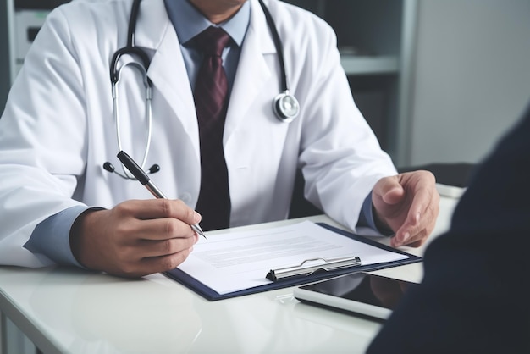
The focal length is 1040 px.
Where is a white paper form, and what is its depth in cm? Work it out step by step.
Location: (270, 253)
Edges: (179, 267), (405, 255)
Apparent size = sqrt((405 - 179)^2 + (267 - 255)^2) = 226 px
Real size ≈ 26.0 cm
Depth = focal length * real size / apparent size = 1040 * 26.0 / 226 = 119.6 cm
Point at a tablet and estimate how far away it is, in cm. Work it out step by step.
Location: (356, 294)
Edges: (294, 293), (402, 295)
Apparent size = sqrt((402 - 294)^2 + (295 - 293)^2) = 108 px
Real size ≈ 10.7 cm
Depth = focal length * real size / apparent size = 1040 * 10.7 / 108 = 103.0 cm
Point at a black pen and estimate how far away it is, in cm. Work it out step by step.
Location: (148, 182)
Edges: (118, 152), (205, 238)
Apparent size = sqrt((205 - 118)^2 + (238 - 152)^2) = 122 px
Real size ≈ 14.0 cm
Depth = focal length * real size / apparent size = 1040 * 14.0 / 122 = 119.3 cm
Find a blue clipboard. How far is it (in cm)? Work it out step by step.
Location: (294, 281)
Edges: (164, 273), (421, 258)
Apparent size = sqrt((421 - 164)^2 + (273 - 258)^2) = 257 px
Real size ≈ 26.8 cm
Depth = focal length * real size / apparent size = 1040 * 26.8 / 257 = 108.5 cm
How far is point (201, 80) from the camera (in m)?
1.50
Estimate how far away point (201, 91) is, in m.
1.50
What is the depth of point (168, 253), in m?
1.09
